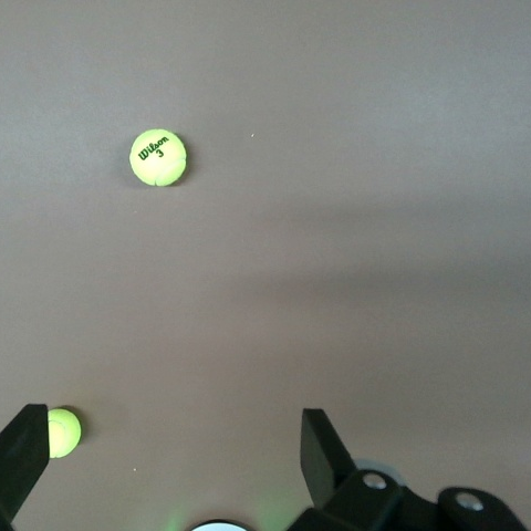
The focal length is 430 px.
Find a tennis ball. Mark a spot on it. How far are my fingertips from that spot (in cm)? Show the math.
Where the fingertips would meet: at (175, 432), depth ≈ 16.4 cm
Tennis ball: at (158, 157), depth ≈ 50.1 cm
Ahead = object depth - fingertip depth = 50.1 - 16.4 = 33.7 cm
Right of the fingertips ≈ -4.1 cm
Down from the fingertips ≈ -19.4 cm
Distance = √(ahead² + right² + down²) = √(33.7² + (-4.1)² + (-19.4)²) = 39.1 cm
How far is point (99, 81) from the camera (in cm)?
54.3
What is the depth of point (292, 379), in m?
0.63
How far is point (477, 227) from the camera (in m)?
0.57
